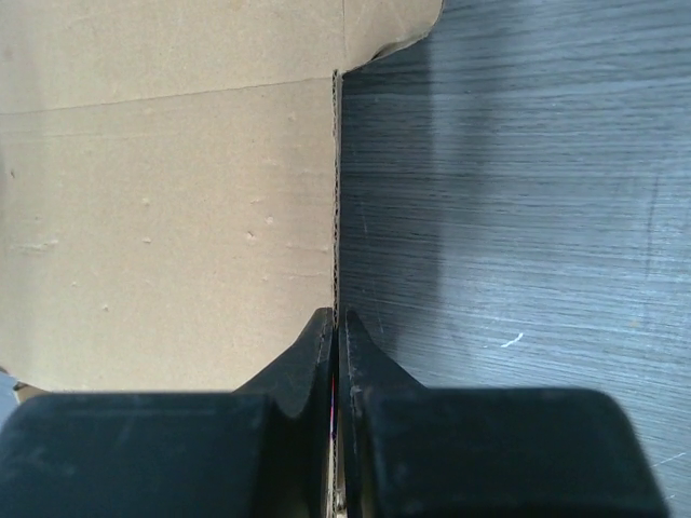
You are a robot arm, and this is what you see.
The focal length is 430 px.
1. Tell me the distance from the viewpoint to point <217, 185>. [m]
Close to 0.224 m.
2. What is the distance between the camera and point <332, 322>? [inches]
5.1 in.
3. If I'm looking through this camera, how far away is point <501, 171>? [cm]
17.2 cm.
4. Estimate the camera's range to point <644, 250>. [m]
Maybe 0.160 m.
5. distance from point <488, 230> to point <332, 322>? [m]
My estimate is 0.091 m.
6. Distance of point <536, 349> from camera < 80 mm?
no
